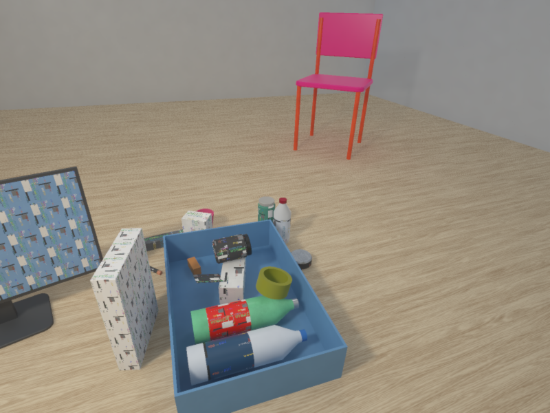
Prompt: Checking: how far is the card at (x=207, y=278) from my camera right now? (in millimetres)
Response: 1027 mm

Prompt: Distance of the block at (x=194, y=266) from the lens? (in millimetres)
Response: 1157 mm

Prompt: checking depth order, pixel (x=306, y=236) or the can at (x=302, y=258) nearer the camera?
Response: The can at (x=302, y=258)

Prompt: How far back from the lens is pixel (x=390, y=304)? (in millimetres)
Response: 1071 mm

